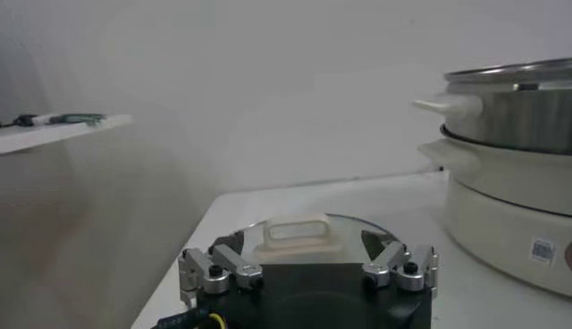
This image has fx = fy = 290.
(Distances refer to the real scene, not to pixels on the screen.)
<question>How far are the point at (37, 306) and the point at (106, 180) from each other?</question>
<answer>~43.5cm</answer>
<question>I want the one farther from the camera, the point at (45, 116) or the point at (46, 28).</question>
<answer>the point at (46, 28)</answer>
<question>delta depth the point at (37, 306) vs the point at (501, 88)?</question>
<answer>~50.8cm</answer>
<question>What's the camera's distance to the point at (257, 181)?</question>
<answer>~68.8cm</answer>
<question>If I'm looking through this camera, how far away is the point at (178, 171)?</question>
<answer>~68.3cm</answer>
